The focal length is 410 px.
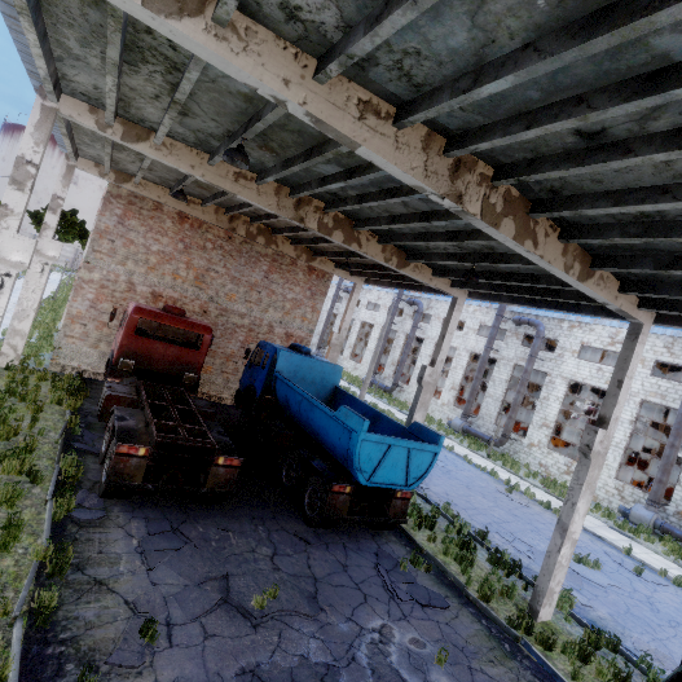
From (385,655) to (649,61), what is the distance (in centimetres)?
908

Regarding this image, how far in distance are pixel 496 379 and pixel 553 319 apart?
6446 millimetres

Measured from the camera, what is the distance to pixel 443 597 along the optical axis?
9707 millimetres

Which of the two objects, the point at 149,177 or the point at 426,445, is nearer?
the point at 426,445

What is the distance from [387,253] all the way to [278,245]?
708 cm

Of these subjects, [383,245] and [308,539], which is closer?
[308,539]

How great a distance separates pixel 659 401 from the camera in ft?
82.1

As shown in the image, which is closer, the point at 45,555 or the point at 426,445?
the point at 45,555

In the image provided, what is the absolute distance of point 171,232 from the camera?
17.0 meters

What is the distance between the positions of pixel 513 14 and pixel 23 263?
9819 millimetres

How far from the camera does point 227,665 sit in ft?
20.1

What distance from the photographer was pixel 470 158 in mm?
6498

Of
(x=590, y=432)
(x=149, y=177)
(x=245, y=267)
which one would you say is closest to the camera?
(x=590, y=432)

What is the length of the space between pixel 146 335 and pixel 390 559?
10936mm

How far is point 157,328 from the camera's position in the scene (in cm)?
1749

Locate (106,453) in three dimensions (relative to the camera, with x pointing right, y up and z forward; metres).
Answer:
(-5.64, -2.69, 9.90)

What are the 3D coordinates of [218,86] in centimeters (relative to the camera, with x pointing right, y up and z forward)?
(-196, 407, 642)

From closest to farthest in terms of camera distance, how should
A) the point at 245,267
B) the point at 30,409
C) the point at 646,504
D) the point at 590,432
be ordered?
the point at 590,432 < the point at 30,409 < the point at 245,267 < the point at 646,504

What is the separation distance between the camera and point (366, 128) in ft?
18.1

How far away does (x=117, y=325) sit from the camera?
1670 centimetres

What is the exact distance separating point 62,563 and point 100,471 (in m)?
3.77

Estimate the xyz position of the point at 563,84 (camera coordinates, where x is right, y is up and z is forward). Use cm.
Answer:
(239, 276, 443)

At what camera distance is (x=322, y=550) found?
33.0 ft
